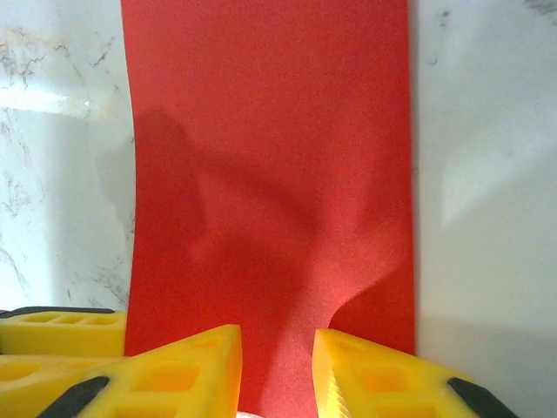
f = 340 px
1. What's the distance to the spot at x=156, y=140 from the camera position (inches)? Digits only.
4.8
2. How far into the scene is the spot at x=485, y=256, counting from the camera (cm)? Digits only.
6.4
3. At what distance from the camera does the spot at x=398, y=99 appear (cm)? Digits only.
6.9
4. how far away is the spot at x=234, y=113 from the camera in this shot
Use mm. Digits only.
97
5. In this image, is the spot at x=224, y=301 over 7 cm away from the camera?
yes
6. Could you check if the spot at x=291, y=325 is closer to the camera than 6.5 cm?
no
